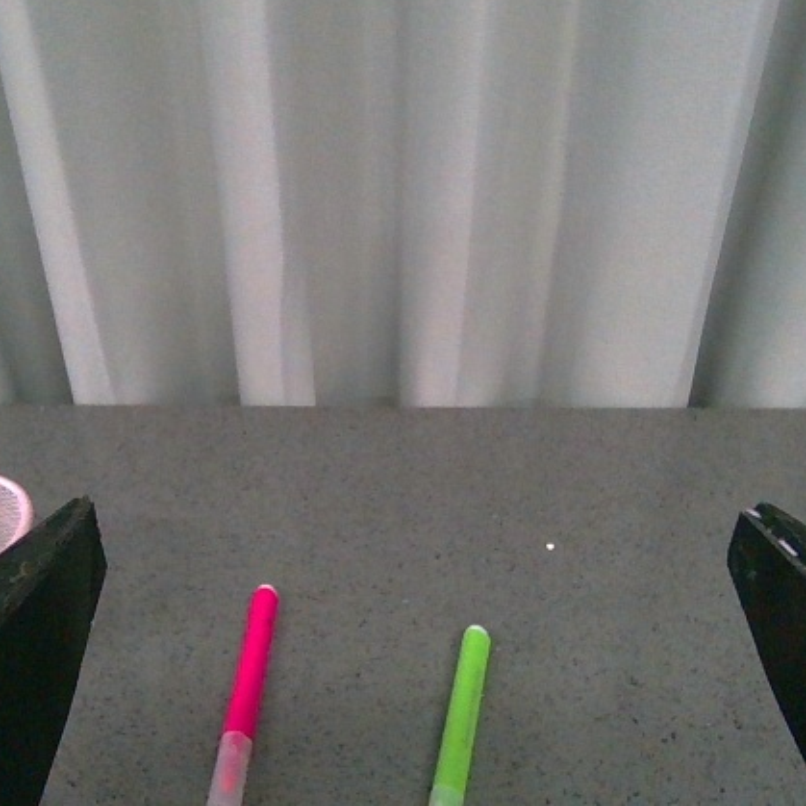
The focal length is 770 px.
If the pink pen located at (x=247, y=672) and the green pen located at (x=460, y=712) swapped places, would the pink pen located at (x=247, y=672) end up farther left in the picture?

no

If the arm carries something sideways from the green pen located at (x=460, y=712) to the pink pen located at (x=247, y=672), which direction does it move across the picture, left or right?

left

